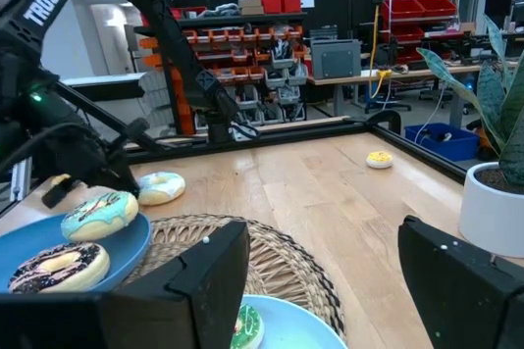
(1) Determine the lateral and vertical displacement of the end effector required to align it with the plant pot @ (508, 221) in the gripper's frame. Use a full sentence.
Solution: The in-plane displacement from the gripper axis to the plant pot @ (508, 221) amounts to 8.3 in to the right and 4.1 in down.
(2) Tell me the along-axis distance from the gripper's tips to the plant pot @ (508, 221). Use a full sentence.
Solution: Projected onto the approach axis, the distance from the fingertips to the plant pot comes to 7.7 in.
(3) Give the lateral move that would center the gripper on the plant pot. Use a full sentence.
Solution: For the fingers to line up with the plant pot, the hand should shift 8.3 in to the right.
